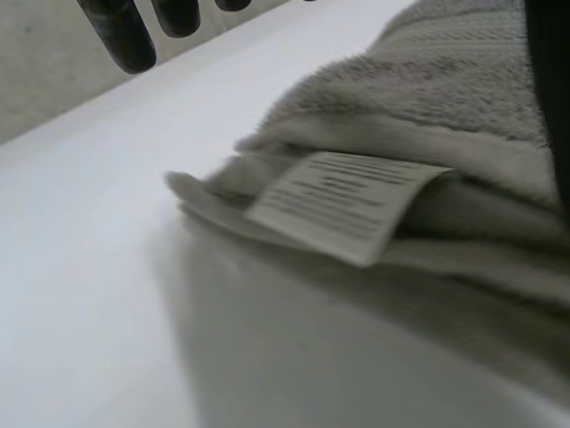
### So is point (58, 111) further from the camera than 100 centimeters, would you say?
no

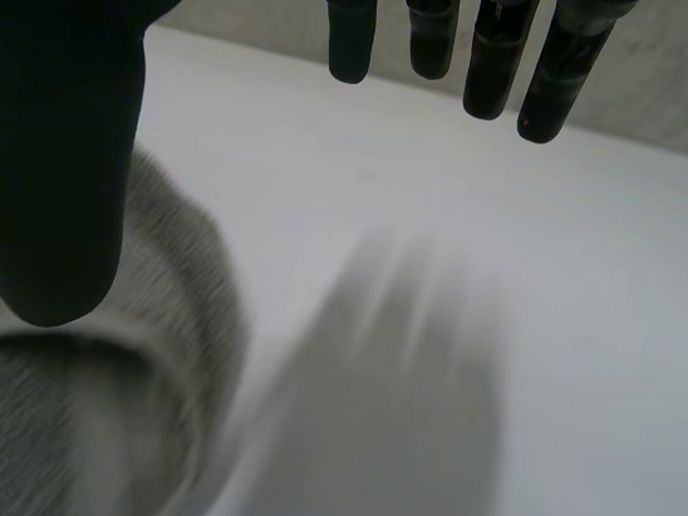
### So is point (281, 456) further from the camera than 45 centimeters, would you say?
no

